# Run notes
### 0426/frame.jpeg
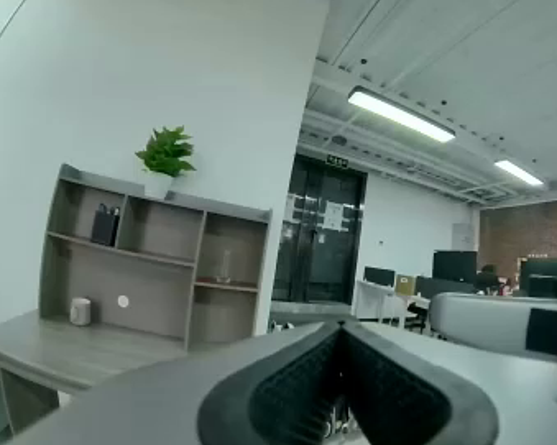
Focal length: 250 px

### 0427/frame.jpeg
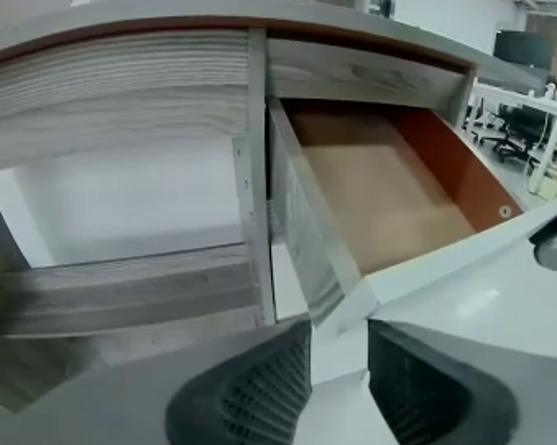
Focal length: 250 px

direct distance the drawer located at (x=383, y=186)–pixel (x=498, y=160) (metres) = 3.03
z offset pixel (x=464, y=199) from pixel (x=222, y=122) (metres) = 0.03
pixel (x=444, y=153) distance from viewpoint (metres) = 0.21
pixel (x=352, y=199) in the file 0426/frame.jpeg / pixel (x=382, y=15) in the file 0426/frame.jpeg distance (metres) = 3.08
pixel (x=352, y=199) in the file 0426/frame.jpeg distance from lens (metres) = 4.15
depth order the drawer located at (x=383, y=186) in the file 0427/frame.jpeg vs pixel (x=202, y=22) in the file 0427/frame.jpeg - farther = drawer located at (x=383, y=186) in the file 0427/frame.jpeg
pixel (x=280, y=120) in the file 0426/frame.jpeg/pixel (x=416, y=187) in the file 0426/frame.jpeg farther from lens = pixel (x=416, y=187) in the file 0426/frame.jpeg
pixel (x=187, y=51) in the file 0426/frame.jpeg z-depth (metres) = 1.09
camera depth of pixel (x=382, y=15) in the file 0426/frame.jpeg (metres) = 1.34
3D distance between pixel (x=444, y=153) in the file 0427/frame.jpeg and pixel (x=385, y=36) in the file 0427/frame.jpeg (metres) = 0.16
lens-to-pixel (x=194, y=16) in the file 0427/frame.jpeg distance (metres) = 0.10
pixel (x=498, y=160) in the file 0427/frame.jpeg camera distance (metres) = 2.02
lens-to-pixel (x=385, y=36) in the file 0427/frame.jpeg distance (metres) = 0.11
